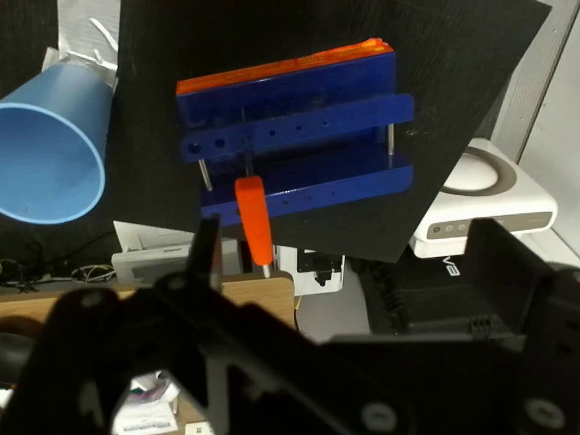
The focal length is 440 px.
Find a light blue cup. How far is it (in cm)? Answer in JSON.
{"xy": [29, 142], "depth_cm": 34.6}
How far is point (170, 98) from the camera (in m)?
0.399
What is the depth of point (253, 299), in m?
0.933
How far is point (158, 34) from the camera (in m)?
0.365
